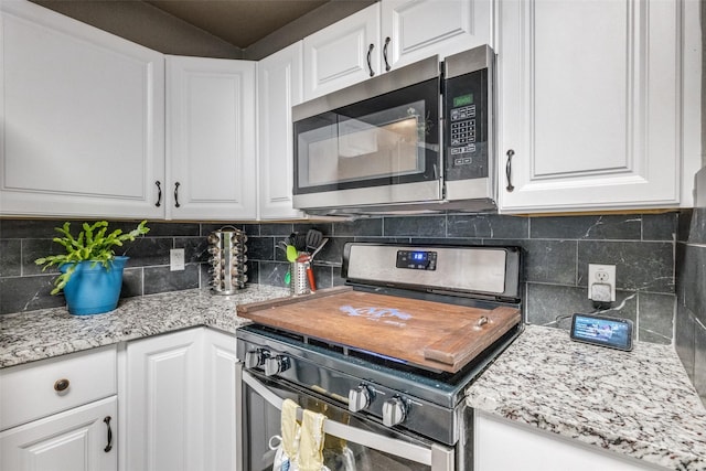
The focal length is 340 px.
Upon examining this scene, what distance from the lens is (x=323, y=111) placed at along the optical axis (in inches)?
53.4

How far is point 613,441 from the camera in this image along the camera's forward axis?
0.60 m

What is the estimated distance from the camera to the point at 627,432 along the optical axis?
1.98ft

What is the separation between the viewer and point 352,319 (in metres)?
1.12

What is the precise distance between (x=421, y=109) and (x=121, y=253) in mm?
1646

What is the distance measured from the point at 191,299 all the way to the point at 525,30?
182 centimetres

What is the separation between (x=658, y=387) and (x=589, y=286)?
390mm

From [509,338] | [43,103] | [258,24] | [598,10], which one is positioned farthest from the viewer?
[258,24]

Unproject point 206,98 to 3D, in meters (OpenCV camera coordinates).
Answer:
(-0.73, -0.69, 1.72)

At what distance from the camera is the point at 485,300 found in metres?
1.24

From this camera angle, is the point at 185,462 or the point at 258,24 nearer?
the point at 185,462

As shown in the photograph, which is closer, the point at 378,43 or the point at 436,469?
the point at 436,469

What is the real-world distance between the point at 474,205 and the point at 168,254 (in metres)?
1.70

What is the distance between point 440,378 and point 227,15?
214 cm

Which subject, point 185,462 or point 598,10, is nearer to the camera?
point 598,10

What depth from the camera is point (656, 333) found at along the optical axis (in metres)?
1.03

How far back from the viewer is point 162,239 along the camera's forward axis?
6.37ft

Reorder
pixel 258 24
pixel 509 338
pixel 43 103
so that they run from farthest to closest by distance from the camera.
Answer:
pixel 258 24, pixel 43 103, pixel 509 338

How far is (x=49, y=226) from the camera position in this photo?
1533 mm

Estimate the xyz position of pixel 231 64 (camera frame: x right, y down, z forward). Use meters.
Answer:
(-0.62, -0.87, 1.74)

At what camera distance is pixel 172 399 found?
4.55ft

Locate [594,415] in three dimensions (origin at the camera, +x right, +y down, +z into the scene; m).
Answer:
(0.46, 0.35, 0.66)

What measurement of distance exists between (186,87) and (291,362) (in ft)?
4.69
